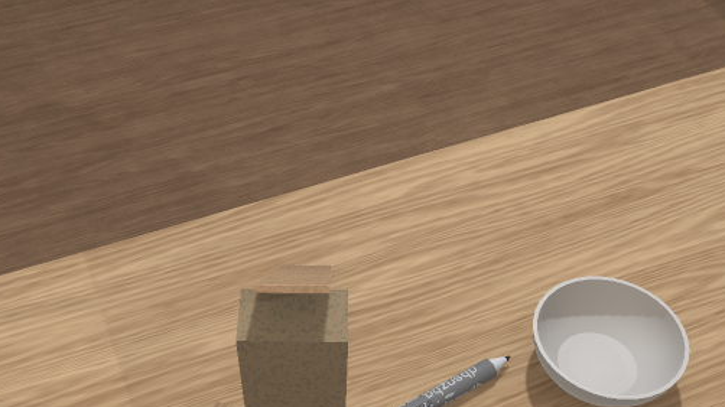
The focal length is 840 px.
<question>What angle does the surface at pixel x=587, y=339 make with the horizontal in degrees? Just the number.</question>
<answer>4</answer>
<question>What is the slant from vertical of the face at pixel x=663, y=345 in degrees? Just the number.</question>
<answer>29</answer>
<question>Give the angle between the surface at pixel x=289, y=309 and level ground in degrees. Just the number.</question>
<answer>0</answer>
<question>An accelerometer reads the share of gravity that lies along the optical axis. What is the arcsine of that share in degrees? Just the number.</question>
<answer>44</answer>
